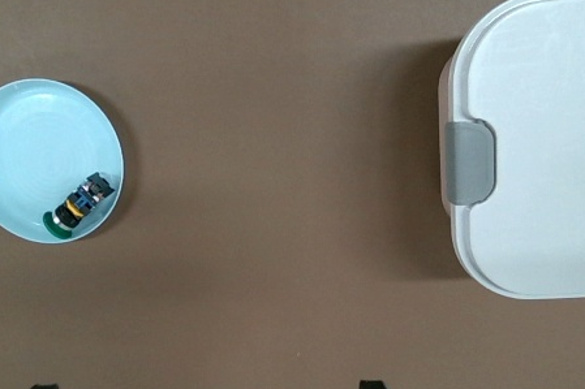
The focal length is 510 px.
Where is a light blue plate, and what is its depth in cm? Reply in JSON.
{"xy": [39, 137], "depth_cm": 57.0}
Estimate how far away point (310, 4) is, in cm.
51.5
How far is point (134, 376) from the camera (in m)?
0.627
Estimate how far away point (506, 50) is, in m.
0.365
